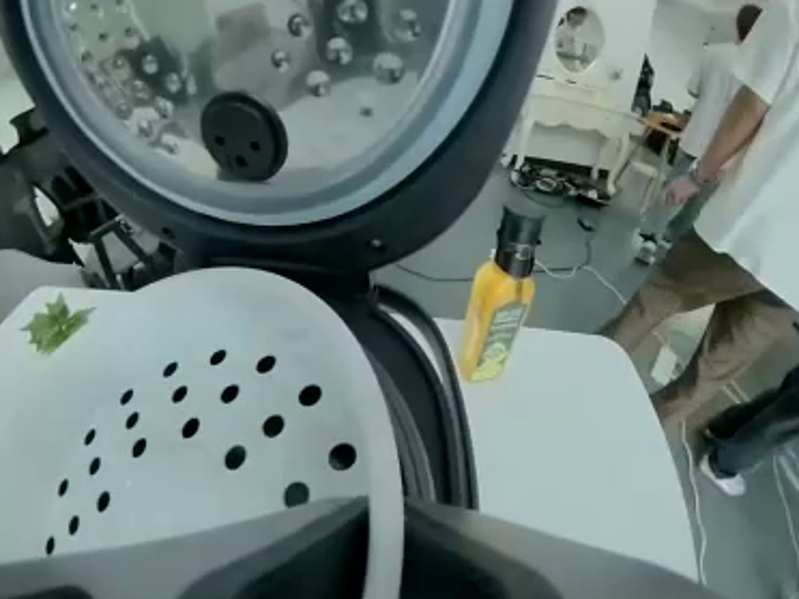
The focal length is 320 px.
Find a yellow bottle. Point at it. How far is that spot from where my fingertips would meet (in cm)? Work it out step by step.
Where the fingertips would meet: pixel (368, 494), depth ≈ 10.7 cm
Yellow bottle: pixel (503, 288), depth ≈ 27.3 cm
Forward = object depth - fingertip depth = 27.3 - 10.7 = 16.6 cm
Right of the fingertips ≈ 10.8 cm
Down from the fingertips ≈ -9.9 cm
Distance = sqrt(forward^2 + right^2 + down^2) = sqrt(16.6^2 + 10.8^2 + (-9.9)^2) = 22.1 cm
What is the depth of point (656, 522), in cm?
25.5
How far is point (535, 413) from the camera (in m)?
0.343
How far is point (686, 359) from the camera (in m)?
1.301
